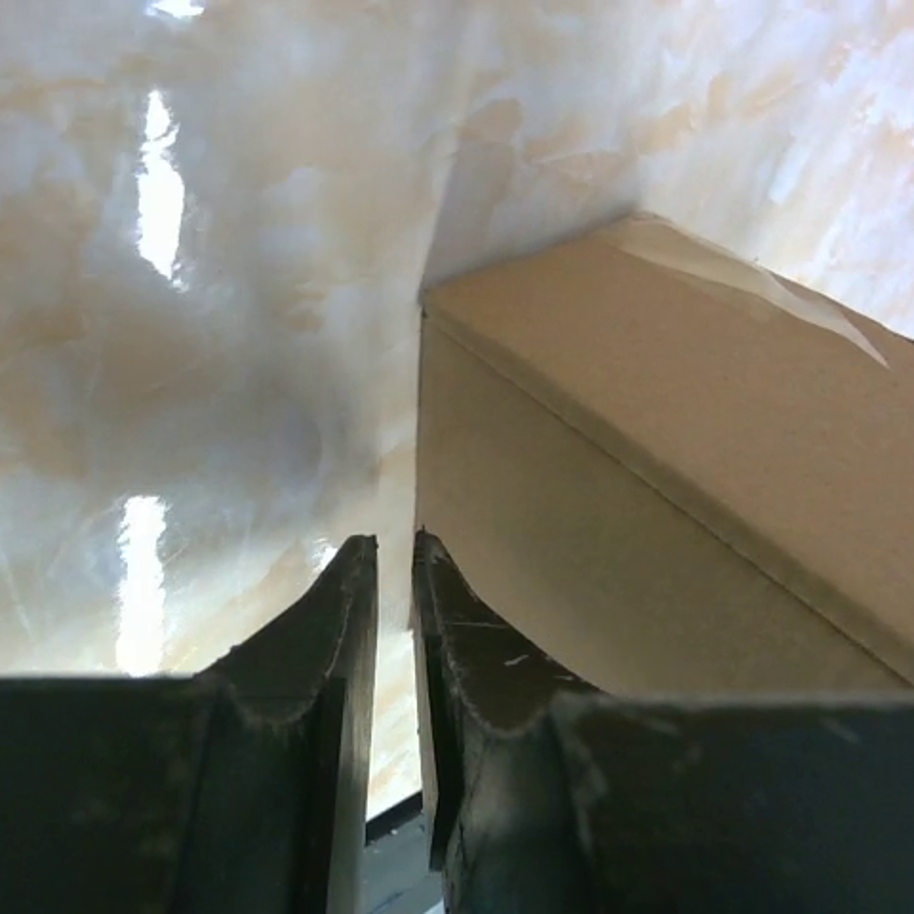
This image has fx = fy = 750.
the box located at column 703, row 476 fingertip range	7 centimetres
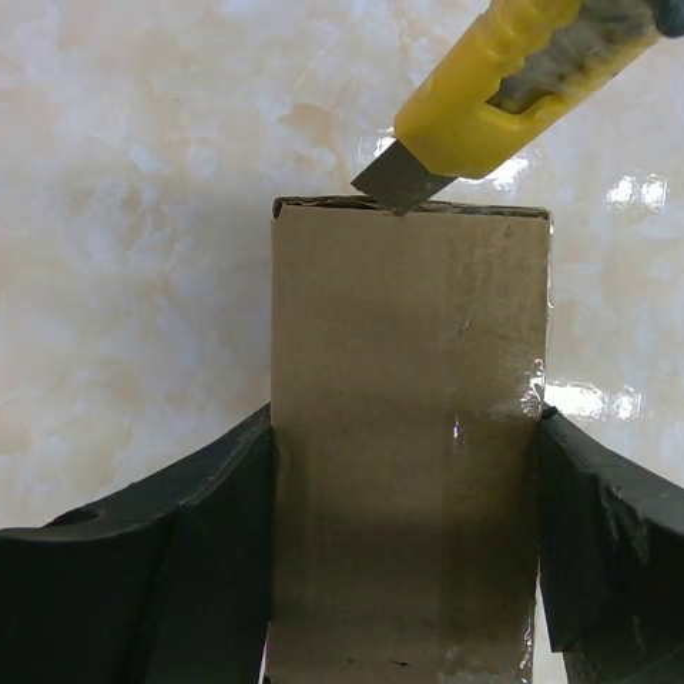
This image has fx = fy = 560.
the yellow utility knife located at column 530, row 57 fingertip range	10 centimetres
